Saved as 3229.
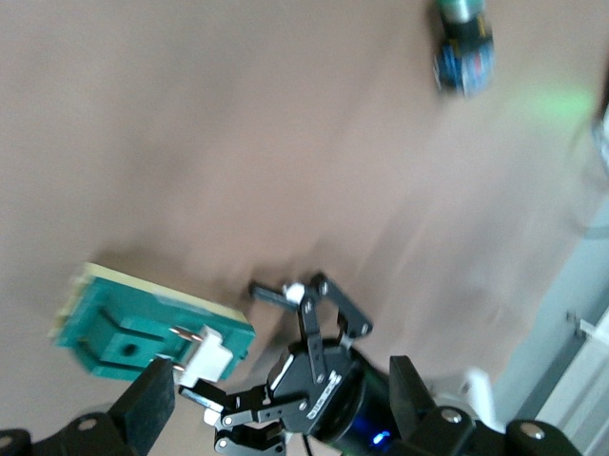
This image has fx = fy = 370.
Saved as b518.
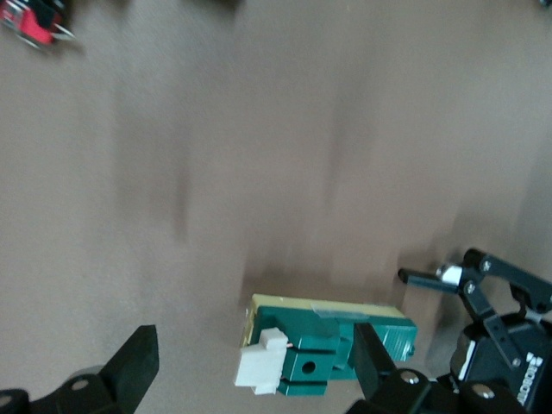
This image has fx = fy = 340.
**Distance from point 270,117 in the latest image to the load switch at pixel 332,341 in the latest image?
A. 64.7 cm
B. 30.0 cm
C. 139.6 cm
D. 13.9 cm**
D

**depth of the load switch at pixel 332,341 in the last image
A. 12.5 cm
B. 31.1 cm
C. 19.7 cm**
C

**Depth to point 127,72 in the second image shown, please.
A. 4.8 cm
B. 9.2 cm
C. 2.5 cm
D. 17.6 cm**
D

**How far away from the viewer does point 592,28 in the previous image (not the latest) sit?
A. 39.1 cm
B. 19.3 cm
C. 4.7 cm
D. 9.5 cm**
A

